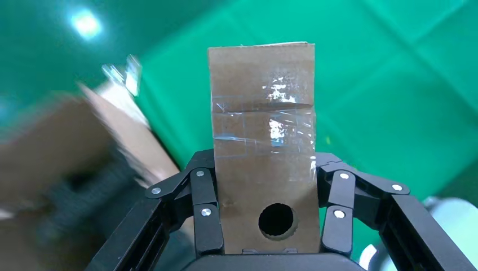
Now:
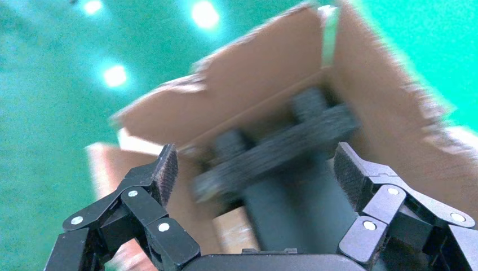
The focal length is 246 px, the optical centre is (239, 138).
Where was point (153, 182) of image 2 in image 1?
on the gripper
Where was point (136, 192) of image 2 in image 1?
on the gripper
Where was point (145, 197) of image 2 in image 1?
on the gripper
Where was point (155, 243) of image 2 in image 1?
on the gripper
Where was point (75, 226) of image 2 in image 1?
on the gripper
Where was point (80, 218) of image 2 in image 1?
on the gripper
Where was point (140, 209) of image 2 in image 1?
on the gripper
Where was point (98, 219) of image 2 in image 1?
on the gripper
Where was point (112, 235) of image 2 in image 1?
on the gripper
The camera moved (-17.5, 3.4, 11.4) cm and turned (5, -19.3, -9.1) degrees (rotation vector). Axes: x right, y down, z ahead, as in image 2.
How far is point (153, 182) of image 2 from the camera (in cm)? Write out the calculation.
Match in image 1: it moves with the camera, so can't triangulate
Depth ≈ 11.7 cm
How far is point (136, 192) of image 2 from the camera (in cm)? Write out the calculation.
Match in image 1: it moves with the camera, so can't triangulate
Depth ≈ 10.5 cm
